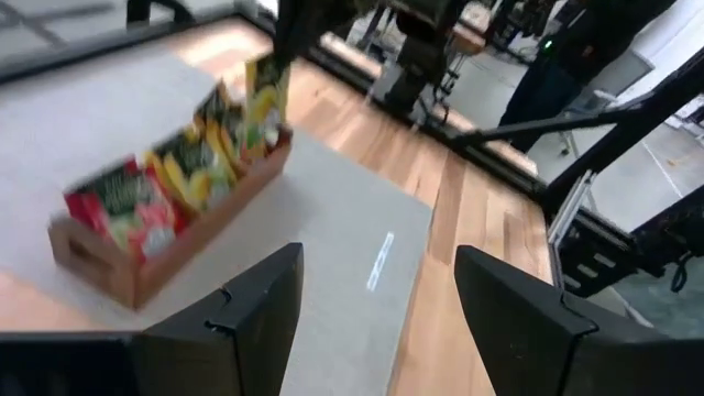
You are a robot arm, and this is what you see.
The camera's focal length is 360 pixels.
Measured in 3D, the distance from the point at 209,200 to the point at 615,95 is 3950 millimetres.
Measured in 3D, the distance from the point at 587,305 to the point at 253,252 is 339 millimetres.
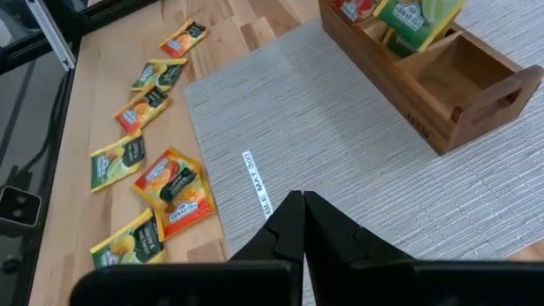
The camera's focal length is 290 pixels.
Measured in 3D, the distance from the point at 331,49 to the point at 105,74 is 390 millimetres.
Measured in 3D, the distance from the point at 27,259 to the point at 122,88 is 264 millimetres.
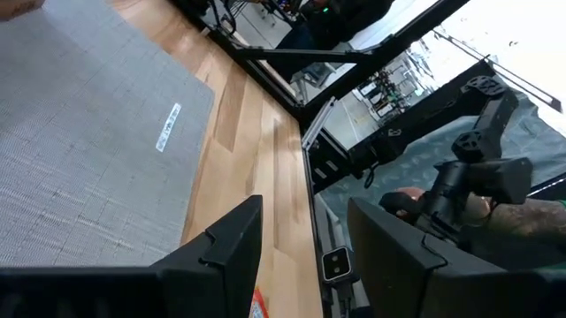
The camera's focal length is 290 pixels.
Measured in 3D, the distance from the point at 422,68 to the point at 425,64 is 75 millimetres.
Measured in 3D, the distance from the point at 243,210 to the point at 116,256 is 184 millimetres.
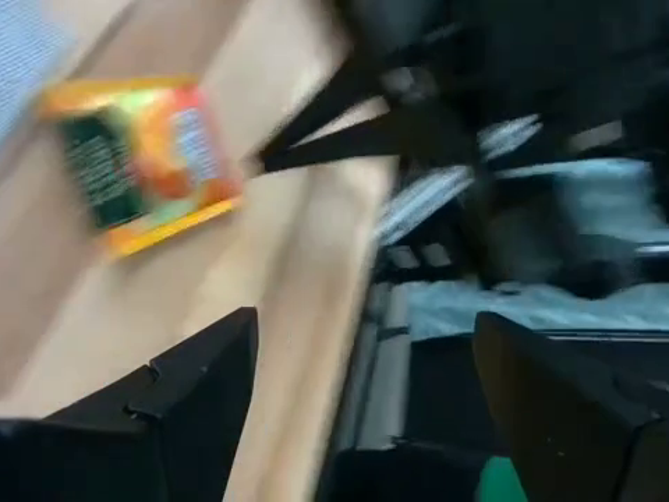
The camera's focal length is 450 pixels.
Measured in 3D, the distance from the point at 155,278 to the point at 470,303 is 2185 millimetres.
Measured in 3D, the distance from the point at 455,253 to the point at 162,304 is 402 millimetres.
